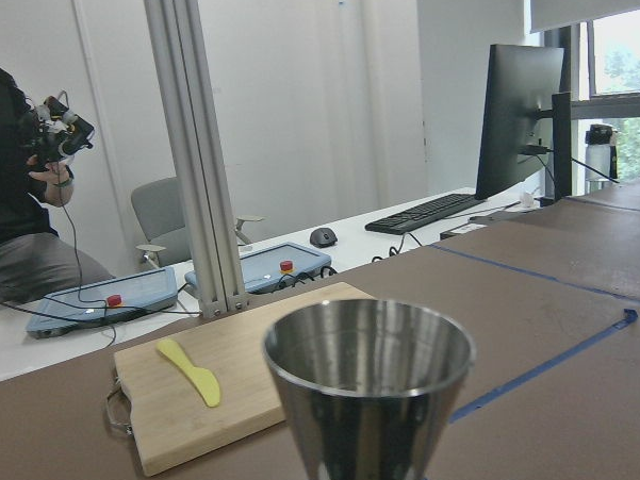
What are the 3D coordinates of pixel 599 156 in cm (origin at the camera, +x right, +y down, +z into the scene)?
(72.9, -21.7, 129.0)

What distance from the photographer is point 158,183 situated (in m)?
2.332

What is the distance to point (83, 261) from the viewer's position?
1.405 m

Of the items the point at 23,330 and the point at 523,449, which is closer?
the point at 523,449

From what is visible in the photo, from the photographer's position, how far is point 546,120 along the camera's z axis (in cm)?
127.4

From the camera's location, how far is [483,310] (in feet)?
2.077

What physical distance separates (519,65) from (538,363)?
0.783m

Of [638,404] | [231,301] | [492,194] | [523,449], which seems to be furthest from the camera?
[492,194]

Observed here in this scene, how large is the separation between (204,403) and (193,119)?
359 mm

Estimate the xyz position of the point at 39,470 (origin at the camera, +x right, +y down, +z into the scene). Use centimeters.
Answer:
(-24.7, 20.4, 43.5)

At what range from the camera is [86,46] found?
2263 mm

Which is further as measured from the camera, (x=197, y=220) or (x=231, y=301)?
(x=231, y=301)

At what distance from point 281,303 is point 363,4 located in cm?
228.2

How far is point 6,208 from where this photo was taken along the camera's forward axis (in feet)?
4.796

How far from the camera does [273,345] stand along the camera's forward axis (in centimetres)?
25.1

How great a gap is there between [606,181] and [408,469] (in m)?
1.308

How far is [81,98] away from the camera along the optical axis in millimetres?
2298

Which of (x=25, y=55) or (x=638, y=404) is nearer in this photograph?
(x=638, y=404)

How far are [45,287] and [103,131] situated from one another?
48.49 inches

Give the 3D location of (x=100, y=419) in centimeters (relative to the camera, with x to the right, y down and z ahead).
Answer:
(-22.3, 18.3, 50.2)

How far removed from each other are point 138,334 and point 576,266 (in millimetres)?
777

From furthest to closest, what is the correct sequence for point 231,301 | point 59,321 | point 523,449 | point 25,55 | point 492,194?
point 25,55 → point 492,194 → point 59,321 → point 231,301 → point 523,449

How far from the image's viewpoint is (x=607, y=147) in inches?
50.32
